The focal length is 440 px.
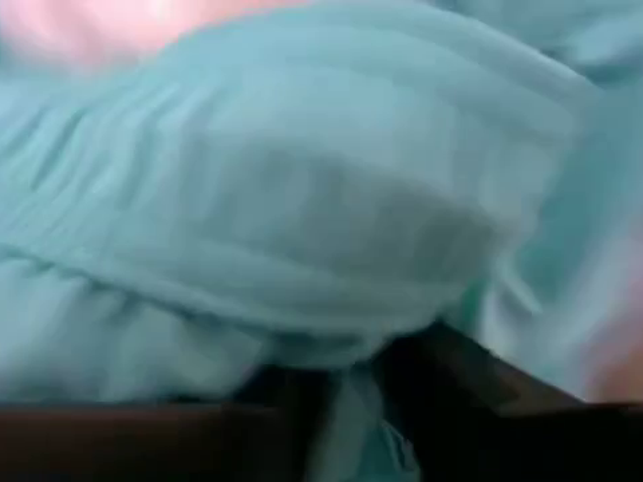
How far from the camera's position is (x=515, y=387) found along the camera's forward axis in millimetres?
62

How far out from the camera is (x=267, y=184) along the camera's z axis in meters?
0.08

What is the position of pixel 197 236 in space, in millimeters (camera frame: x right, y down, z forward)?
(-24, -1, 84)

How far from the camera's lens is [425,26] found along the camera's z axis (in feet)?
0.32

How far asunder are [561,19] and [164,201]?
0.374ft

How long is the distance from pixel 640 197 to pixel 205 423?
0.411 ft

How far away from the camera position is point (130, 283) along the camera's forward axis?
0.08 metres

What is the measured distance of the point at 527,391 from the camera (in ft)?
0.20

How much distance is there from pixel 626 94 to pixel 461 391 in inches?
4.05

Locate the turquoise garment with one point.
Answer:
(350,400)

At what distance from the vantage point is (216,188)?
0.08 meters

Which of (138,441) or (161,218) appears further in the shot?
(161,218)

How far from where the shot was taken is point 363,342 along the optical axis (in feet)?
0.27

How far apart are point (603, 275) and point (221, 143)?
9.7 centimetres

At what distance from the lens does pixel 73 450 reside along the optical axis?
0.04 m

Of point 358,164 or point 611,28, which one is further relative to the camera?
point 611,28

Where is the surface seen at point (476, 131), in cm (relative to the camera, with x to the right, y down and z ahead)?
(3.5, -2.5, 10.0)
